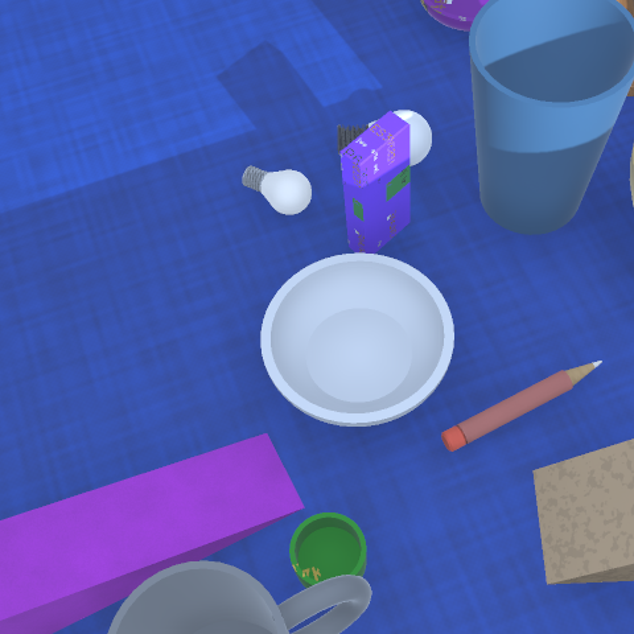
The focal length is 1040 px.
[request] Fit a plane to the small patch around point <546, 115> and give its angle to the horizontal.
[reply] 84 degrees
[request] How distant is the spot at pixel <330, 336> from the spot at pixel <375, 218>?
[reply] 64 millimeters
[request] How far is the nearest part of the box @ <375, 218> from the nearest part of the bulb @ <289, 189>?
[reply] 31 millimeters
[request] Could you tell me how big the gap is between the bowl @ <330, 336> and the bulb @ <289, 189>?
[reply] 43 millimeters
